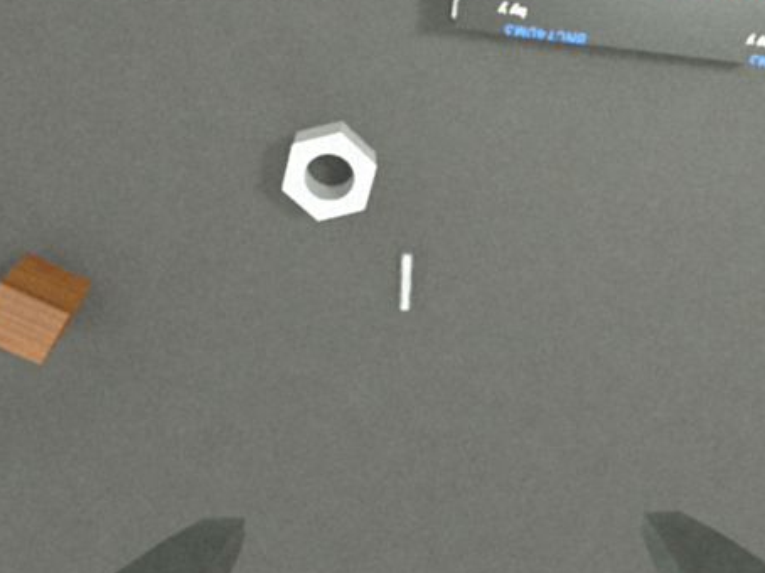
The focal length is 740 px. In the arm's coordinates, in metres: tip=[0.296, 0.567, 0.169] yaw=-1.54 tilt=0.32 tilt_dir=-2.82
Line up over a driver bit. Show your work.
Driver bit: at (405, 280)
Where the gripper would land: (400, 174)
Gap right in the picture ≈ 0.000 m
Gap up in the picture ≈ -0.058 m
Picture right, in the arm's axes = (cos(yaw), sin(yaw)) = (cos(-1.54), sin(-1.54)) = (0.031, -1.000)
Picture up, in the arm's axes = (-sin(yaw), cos(yaw)) = (1.000, 0.031)
Move = gap right · picture right + gap up · picture up = 0.000 · (0.031, -1.000) + (-0.058) · (1.000, 0.031) = (-0.058, -0.002) m
Goal = tip + move = (0.296, 0.567) + (-0.058, -0.002) = (0.238, 0.565) m
Distance to move = √((-0.058)² + (-0.002)²) = 0.058 m
Lined up before moving (within 0.02 m)? 0.058 ≥ 0.02, so no
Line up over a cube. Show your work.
Cube: at (31, 307)
Where the gripper would land: (400, 174)
Gap right in the picture ≈ -0.173 m
Gap up in the picture ≈ -0.047 m
Picture right, in the arm's axes = (cos(yaw), sin(yaw)) = (cos(-1.54), sin(-1.54)) = (0.031, -1.000)
Picture up, in the arm's axes = (-sin(yaw), cos(yaw)) = (1.000, 0.031)
Move = gap right · picture right + gap up · picture up = -0.173 · (0.031, -1.000) + (-0.047) · (1.000, 0.031) = (-0.052, 0.172) m
Goal = tip + move = (0.296, 0.567) + (-0.052, 0.172) = (0.244, 0.739) m
Distance to move = √((-0.052)² + 0.172²) = 0.180 m
Lined up before moving (within 0.02 m)? 0.180 ≥ 0.02, so no
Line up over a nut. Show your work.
Nut: at (326, 194)
Where the gripper would land: (400, 174)
Gap right in the picture ≈ -0.036 m
Gap up in the picture ≈ -0.005 m
Picture right, in the arm's axes = (cos(yaw), sin(yaw)) = (cos(-1.54), sin(-1.54)) = (0.031, -1.000)
Picture up, in the arm's axes = (-sin(yaw), cos(yaw)) = (1.000, 0.031)
Move = gap right · picture right + gap up · picture up = -0.036 · (0.031, -1.000) + (-0.005) · (1.000, 0.031) = (-0.006, 0.036) m
Goal = tip + move = (0.296, 0.567) + (-0.006, 0.036) = (0.290, 0.603) m
Distance to move = √((-0.006)² + 0.036²) = 0.036 m
Lined up before moving (within 0.02 m)? 0.036 ≥ 0.02, so no
